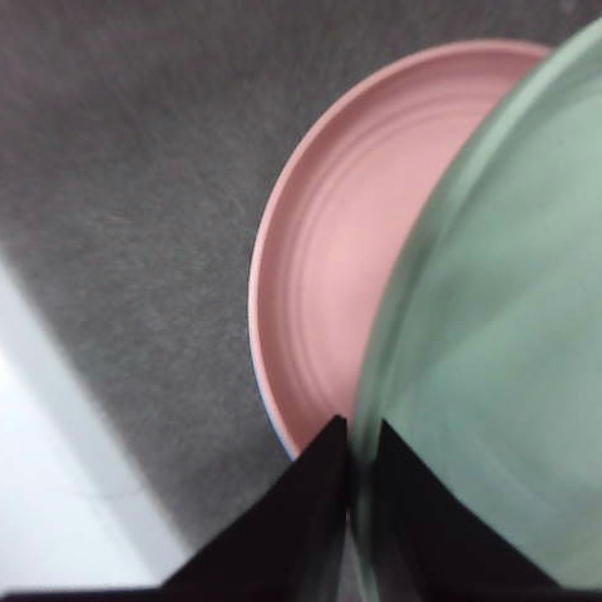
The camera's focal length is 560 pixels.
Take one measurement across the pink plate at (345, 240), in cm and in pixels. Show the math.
Physical span ≈ 14.8 cm
Edges: (262, 396), (451, 43)
Span in the image = √((451 − 262)² + (396 − 43)²) = 400 px
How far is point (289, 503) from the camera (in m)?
0.09
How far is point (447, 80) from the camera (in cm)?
22.2
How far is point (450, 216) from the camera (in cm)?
11.0
